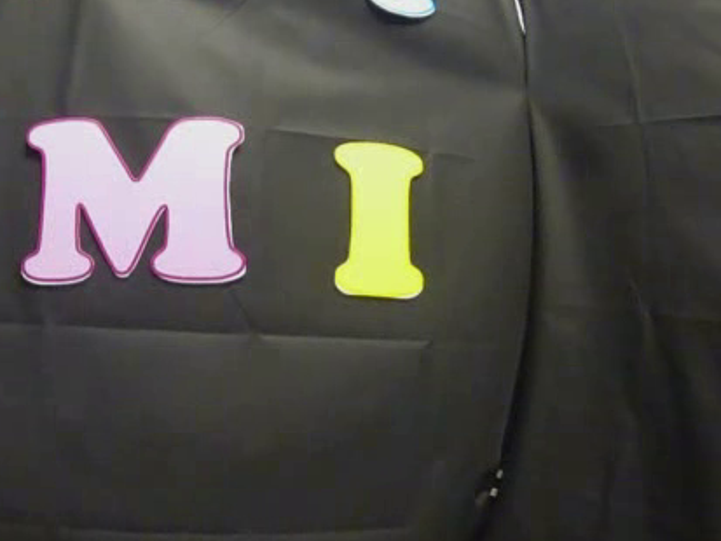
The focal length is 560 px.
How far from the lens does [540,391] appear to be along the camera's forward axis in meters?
1.012

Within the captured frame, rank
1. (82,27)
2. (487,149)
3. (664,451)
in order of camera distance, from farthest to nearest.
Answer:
(487,149), (82,27), (664,451)

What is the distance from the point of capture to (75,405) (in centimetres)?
80.7

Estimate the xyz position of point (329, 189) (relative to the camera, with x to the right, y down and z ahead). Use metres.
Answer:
(-0.049, -0.159, 0.959)

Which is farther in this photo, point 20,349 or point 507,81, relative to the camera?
point 507,81

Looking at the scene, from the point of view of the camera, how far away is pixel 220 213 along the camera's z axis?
35.47 inches

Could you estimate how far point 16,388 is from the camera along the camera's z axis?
2.545ft

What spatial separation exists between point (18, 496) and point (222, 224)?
0.653 metres

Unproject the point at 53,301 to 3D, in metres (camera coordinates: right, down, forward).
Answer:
(-0.489, 0.047, 0.807)

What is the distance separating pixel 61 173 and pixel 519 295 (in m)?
0.857

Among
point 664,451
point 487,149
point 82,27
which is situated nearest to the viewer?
point 664,451

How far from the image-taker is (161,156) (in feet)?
2.881

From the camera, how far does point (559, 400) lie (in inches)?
38.13

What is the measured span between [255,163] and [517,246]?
0.517 metres

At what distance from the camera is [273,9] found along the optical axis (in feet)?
3.153

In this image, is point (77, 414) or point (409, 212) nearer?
point (77, 414)

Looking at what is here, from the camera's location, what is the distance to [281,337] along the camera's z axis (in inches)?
36.13

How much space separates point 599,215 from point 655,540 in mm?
628

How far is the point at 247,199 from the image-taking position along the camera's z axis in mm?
916

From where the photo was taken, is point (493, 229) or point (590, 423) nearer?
point (590, 423)

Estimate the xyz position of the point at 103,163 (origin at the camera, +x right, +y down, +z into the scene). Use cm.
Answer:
(-41.0, -21.6, 84.8)

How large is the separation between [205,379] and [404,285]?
0.388m

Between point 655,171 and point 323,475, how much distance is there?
0.838 metres
